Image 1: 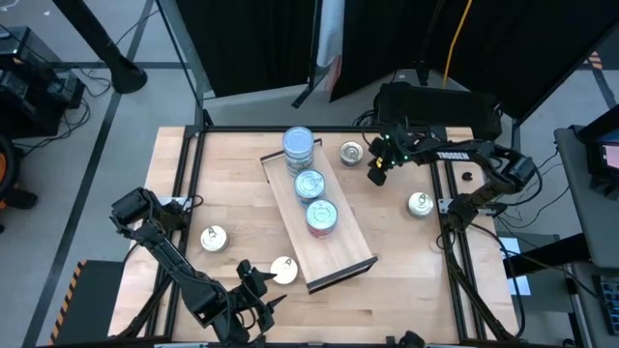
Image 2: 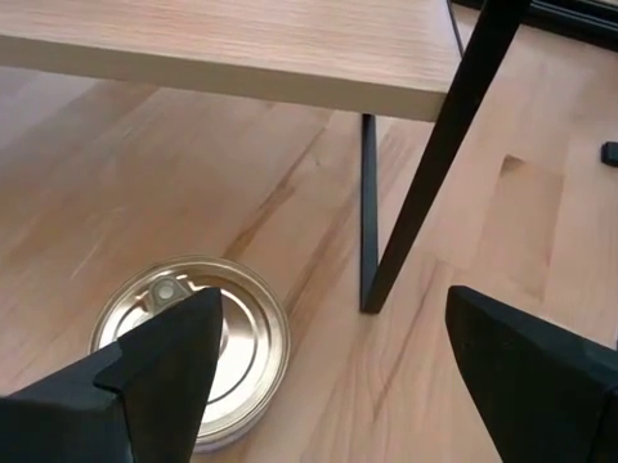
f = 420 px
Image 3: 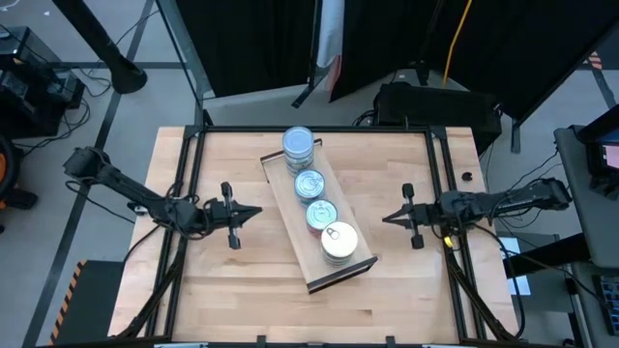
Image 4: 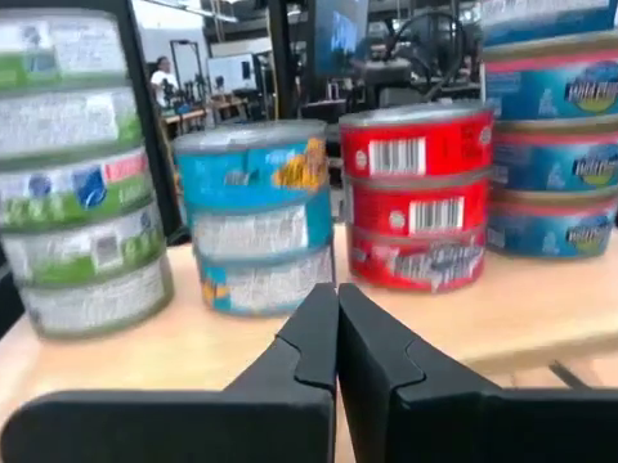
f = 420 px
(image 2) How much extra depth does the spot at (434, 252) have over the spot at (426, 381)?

The spot at (434, 252) sits 5.6 cm further back.

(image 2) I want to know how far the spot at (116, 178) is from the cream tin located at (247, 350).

They're about 17.9 cm apart.

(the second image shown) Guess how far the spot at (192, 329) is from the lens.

Estimated at 8.3 cm.

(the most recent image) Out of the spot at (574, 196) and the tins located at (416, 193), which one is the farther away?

It's the spot at (574, 196).

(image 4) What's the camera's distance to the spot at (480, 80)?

It's about 27.8 cm away.

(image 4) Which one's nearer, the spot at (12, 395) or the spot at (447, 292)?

Looks like the spot at (12, 395).

